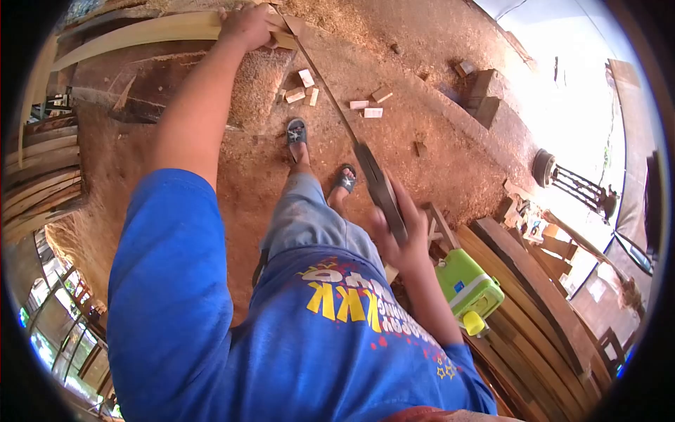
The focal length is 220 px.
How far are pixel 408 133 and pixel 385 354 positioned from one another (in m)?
1.229

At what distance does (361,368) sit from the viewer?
14.7cm

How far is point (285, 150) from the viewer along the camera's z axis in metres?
1.199

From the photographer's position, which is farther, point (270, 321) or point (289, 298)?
point (289, 298)

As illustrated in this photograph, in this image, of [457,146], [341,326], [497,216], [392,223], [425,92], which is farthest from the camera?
[497,216]

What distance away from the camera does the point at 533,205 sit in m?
1.306

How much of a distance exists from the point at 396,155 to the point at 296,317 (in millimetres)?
1189

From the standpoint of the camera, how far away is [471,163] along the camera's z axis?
1250mm

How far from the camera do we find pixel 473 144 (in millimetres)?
1159

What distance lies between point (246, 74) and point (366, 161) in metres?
0.377

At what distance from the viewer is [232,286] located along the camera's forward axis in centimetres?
157.7

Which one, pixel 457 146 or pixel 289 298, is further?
pixel 457 146

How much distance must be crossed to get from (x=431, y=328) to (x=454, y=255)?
2.567ft

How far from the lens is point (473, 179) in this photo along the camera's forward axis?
1.288 metres

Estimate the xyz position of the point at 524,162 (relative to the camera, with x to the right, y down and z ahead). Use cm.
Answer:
(167.9, -36.6, 129.7)

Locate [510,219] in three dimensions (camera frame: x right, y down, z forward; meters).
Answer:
(1.442, 0.121, 1.302)

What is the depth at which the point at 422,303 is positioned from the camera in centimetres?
30.7

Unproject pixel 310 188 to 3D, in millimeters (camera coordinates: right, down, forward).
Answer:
(-67, -49, 646)

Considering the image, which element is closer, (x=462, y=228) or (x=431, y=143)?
(x=431, y=143)

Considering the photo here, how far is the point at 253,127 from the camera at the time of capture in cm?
46.2

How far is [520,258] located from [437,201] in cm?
73.5

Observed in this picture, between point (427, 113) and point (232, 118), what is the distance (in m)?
1.085

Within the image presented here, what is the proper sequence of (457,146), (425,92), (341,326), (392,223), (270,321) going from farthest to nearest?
(457,146) → (425,92) → (392,223) → (341,326) → (270,321)
